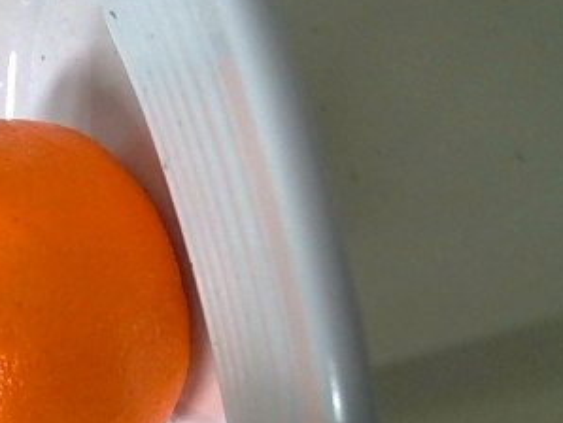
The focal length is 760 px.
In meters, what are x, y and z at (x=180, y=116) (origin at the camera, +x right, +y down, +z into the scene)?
(-0.009, -0.008, 0.065)

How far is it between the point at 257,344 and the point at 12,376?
5.7 centimetres

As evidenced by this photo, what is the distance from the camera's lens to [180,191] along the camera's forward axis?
0.228ft

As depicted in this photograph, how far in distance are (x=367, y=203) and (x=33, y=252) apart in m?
0.07

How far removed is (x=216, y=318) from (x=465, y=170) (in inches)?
2.93

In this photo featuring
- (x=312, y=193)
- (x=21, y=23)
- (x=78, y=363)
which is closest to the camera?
(x=312, y=193)

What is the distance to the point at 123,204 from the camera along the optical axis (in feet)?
0.41

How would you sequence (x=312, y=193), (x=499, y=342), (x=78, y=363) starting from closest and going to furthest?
(x=312, y=193) < (x=78, y=363) < (x=499, y=342)

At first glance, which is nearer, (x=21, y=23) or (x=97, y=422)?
(x=97, y=422)

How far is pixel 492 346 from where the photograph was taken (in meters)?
0.14

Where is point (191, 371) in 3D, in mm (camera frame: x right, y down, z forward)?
(-17, 31, 143)

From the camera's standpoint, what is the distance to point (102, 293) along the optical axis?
0.374ft

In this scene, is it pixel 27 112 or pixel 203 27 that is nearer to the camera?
pixel 203 27

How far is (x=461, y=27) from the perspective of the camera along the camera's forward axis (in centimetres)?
13.0

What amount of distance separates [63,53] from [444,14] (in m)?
0.07

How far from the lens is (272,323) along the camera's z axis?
0.199 feet

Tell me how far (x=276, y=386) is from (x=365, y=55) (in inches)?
3.66

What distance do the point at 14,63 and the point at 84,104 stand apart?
0.085 feet

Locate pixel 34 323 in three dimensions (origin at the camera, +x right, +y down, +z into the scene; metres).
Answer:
(-0.036, 0.016, 0.107)

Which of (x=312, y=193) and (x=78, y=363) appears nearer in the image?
(x=312, y=193)

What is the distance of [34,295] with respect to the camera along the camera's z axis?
10.8 centimetres

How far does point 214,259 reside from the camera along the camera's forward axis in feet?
0.22

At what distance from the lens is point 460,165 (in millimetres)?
134
